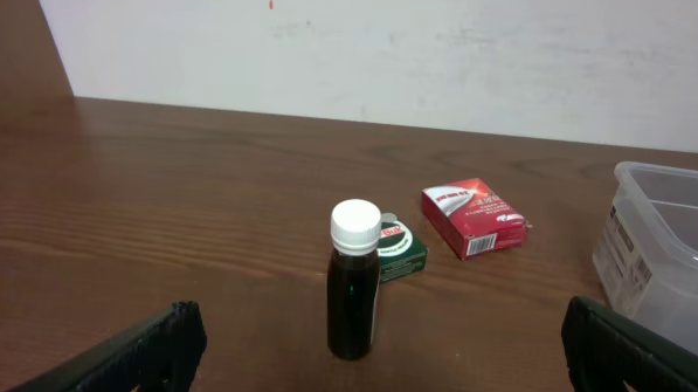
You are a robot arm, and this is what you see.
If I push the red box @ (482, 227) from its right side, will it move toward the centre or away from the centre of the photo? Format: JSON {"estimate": "toward the centre"}
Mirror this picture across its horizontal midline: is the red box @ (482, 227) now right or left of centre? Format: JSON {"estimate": "right"}
